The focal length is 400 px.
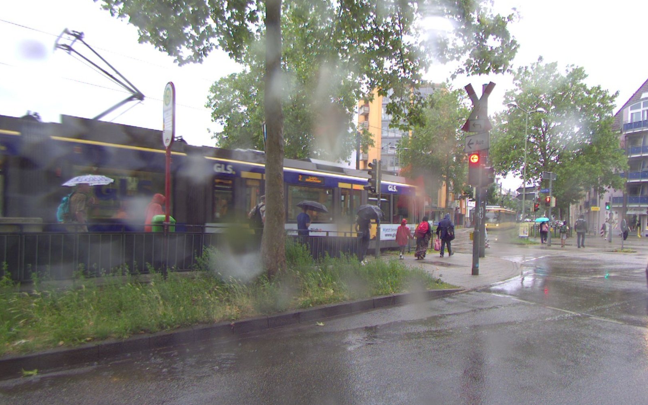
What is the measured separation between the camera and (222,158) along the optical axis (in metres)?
11.2

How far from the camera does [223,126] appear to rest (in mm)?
26353

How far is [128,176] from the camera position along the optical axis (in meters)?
9.21

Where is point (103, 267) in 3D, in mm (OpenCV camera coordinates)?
(-3693, 1043, 6587)

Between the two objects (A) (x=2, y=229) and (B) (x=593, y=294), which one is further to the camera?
(B) (x=593, y=294)

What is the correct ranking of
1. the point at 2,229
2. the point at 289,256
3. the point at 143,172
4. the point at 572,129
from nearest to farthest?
1. the point at 2,229
2. the point at 289,256
3. the point at 143,172
4. the point at 572,129

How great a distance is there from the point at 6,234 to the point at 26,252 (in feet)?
1.17

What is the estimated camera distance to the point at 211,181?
1095 centimetres

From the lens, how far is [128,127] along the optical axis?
9.64 metres

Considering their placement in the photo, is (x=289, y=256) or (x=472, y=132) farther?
(x=472, y=132)

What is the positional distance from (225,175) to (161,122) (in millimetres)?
3702

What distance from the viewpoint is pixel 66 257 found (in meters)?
6.27

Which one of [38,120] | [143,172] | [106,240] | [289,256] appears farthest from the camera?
[143,172]

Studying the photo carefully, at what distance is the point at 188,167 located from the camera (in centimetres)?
1039

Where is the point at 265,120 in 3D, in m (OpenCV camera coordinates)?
(-1.07, -1.42, 7.22)

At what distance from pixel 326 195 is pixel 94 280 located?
29.6 feet

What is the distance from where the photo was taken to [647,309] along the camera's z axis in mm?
7734

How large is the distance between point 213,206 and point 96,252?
4600mm

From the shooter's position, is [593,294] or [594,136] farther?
[594,136]

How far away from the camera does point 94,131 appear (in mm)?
9043

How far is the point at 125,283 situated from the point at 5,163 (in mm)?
3848

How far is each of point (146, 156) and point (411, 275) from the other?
677cm

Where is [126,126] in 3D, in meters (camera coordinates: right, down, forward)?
(-4.75, -1.74, 9.57)
